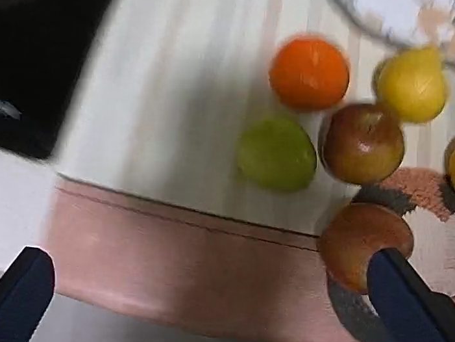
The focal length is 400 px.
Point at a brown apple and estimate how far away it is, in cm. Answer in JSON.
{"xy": [362, 138], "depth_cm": 26.8}
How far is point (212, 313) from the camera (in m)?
0.278
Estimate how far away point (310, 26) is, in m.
0.356
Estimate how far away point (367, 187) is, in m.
0.310
